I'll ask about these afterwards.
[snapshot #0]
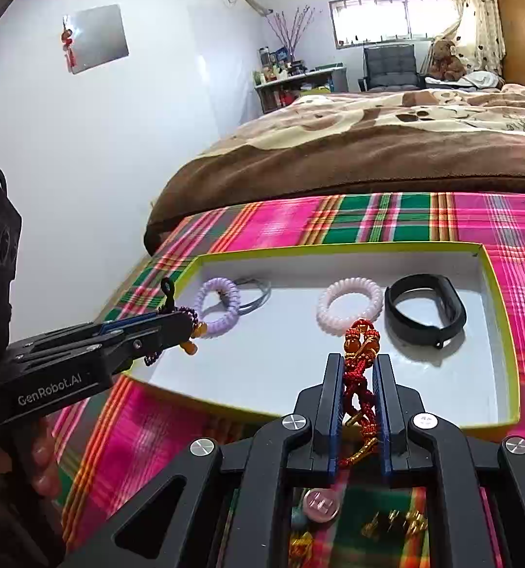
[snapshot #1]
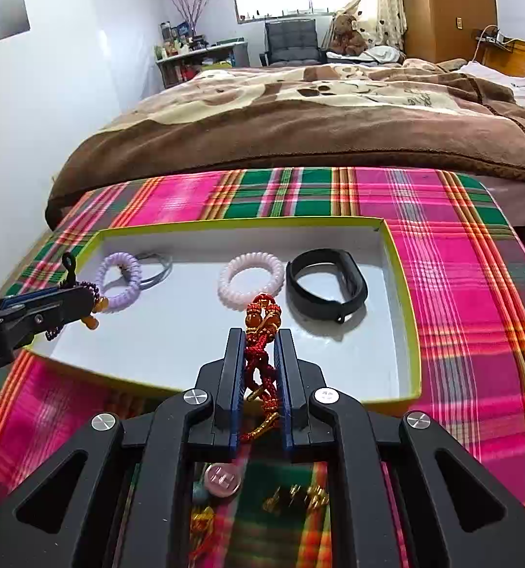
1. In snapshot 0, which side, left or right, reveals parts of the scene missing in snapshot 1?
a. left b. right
a.
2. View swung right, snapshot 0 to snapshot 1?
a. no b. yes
b.
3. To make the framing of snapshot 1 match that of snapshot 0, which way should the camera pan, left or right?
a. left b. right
a.
